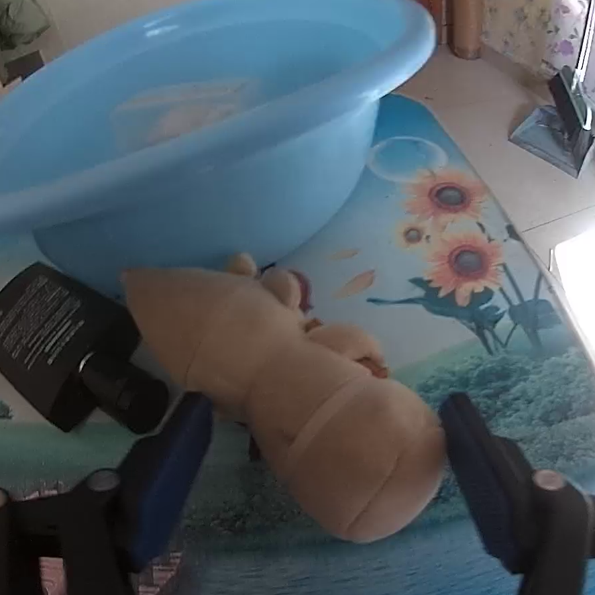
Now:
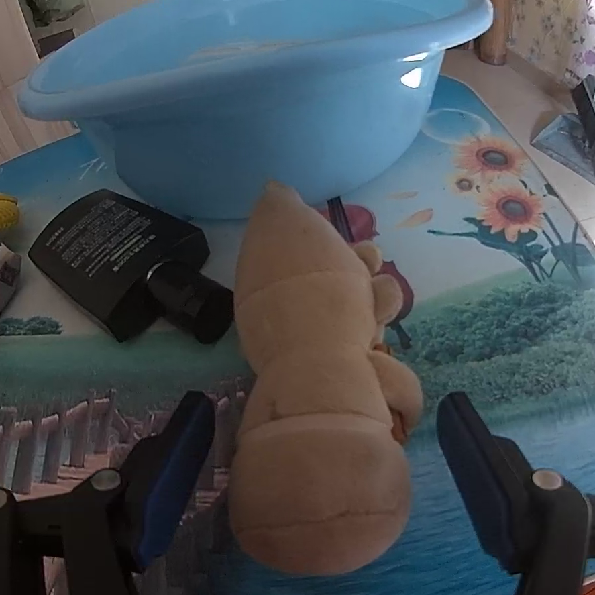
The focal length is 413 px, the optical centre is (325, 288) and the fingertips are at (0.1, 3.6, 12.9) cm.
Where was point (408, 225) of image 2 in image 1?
[347, 294]
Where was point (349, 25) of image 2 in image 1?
[291, 56]
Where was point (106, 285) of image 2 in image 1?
[44, 378]
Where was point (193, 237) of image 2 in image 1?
[120, 322]
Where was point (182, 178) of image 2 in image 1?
[101, 264]
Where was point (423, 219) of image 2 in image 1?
[363, 285]
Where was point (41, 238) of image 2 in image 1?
out of view
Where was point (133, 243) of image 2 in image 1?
[64, 330]
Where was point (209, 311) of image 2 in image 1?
[141, 401]
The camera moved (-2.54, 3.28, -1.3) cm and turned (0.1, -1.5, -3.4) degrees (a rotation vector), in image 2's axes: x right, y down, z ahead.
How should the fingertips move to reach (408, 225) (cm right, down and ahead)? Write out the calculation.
Match in image 1: (347, 294)
Lens distortion: small
Corrected for the turn = (347, 294) rotated by (-0.1, 1.5, 3.4) degrees = (357, 296)
Disparity in y = 296 - 225 = 71 px
Pixels from centre = 296 - 288 = 8 px
Depth = (focal length · move down - pixels from centre · move ahead) / disparity = (413 · 3.28 - 8 · (-1.3)) / 71 = (1354.64 - (-10.4)) / 71 = 1365.04 / 71 = 19.2 cm
Right of the camera = (x - centre x) · depth / focal length = (408 - 325) · 19.2 / 413 = 3.9 cm
Down from the camera = (y - centre y) · depth / focal length = (225 - 288) · 19.2 / 413 = -2.9 cm
Offset = (right, down, depth) - fingertips = (3.9, -2.9, 19.2) - (0.1, 3.6, 12.9) = (3.8, -6.5, 6.3) cm
Between the fingers? no
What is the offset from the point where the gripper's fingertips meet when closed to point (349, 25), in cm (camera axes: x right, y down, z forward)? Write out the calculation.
Match in image 1: (291, 56)
Lens distortion: too large to triangulate
Depth by eye ≈ 25.3 cm
Right of the camera ≈ 1.7 cm
Down from the camera ≈ -19.0 cm
Offset = (right, down, depth) - fingertips = (1.7, -19.0, 25.3) - (0.1, 3.6, 12.9) = (1.6, -22.6, 12.4) cm
Between the fingers? no
